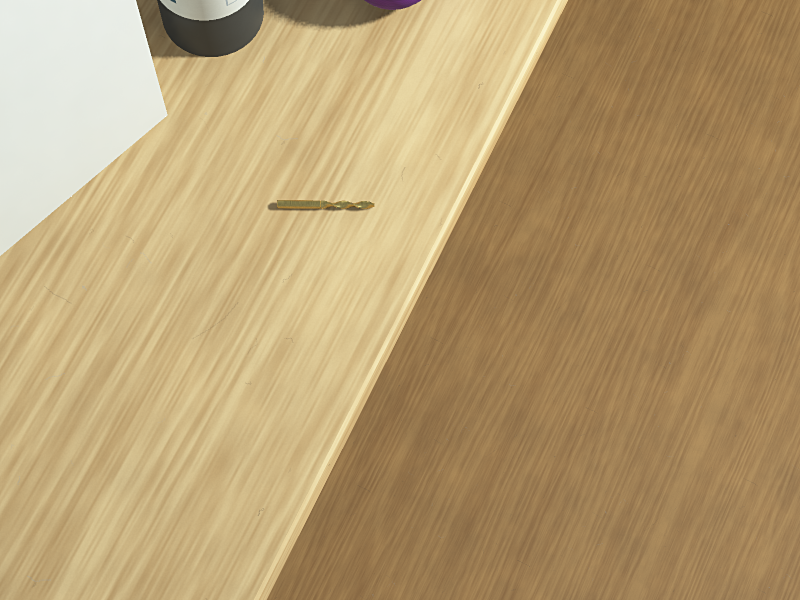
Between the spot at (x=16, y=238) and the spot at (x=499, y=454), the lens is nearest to the spot at (x=16, y=238).
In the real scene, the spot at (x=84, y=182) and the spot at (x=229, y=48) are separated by 4.5 inches, point to point.
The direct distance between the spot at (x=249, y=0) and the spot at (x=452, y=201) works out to 6.3 inches.
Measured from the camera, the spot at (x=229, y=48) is 33.3 inches away.
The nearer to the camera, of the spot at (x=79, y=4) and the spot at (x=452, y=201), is the spot at (x=79, y=4).
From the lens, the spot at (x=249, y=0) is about 32.3 inches away.
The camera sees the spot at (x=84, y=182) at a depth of 32.2 inches.
